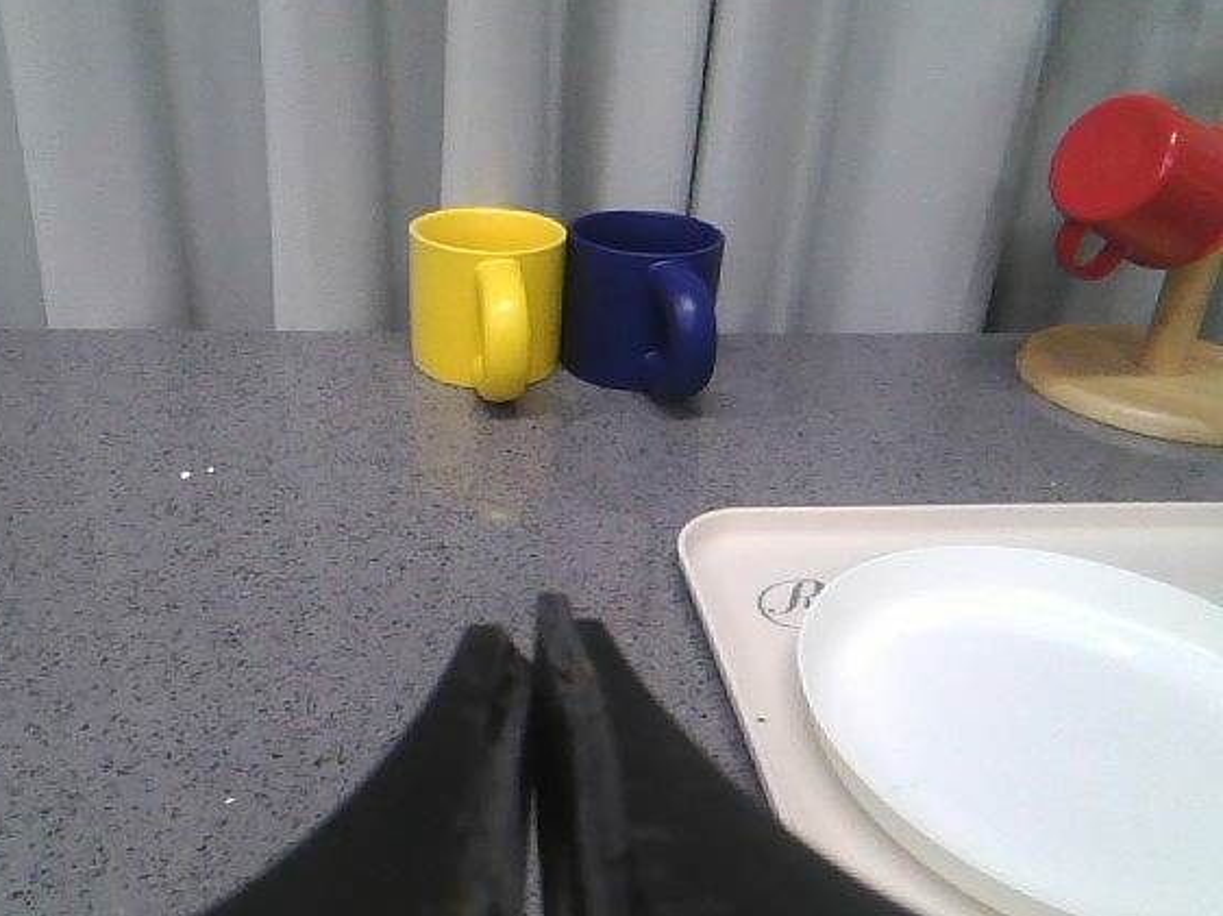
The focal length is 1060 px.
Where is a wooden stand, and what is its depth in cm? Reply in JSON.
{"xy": [1143, 379], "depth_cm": 61.3}
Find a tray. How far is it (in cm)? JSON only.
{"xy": [756, 564], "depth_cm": 44.9}
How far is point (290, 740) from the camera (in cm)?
35.0
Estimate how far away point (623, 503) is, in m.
0.493
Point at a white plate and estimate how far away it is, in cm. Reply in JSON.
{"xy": [1017, 703], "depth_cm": 37.5}
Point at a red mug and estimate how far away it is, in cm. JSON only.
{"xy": [1139, 166], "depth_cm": 51.2}
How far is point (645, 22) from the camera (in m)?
0.596
